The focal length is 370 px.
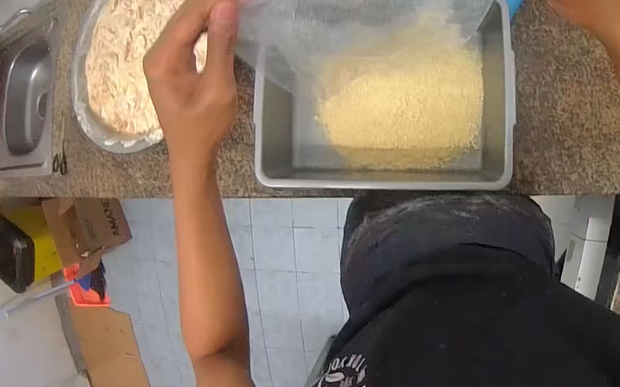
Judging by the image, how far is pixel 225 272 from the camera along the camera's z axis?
35.0 centimetres

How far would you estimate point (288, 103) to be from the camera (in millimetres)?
664

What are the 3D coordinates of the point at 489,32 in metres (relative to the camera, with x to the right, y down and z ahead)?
(0.296, -0.281, 0.542)

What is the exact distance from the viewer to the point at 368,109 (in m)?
0.606

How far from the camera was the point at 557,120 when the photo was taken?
554mm

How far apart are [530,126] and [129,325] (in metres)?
2.309

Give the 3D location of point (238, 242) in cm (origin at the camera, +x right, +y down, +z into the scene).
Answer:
(-33.8, 22.3, 169.9)

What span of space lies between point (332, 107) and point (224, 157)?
240 mm

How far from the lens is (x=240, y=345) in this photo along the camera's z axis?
37.5 centimetres

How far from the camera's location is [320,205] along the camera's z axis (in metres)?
1.621

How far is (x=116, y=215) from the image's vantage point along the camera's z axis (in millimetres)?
1835

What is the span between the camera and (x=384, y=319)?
0.995 feet

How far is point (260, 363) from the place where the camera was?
68.95 inches

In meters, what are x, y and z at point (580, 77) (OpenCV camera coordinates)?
(0.492, -0.224, 0.535)
